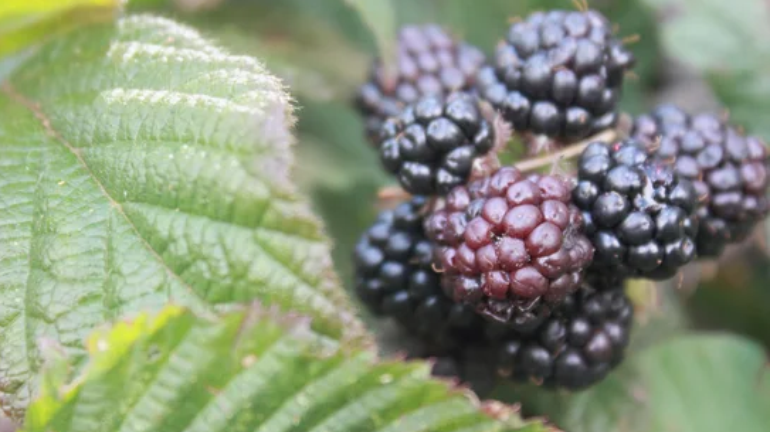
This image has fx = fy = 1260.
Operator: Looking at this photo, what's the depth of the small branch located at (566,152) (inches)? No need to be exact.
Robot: About 5 inches.
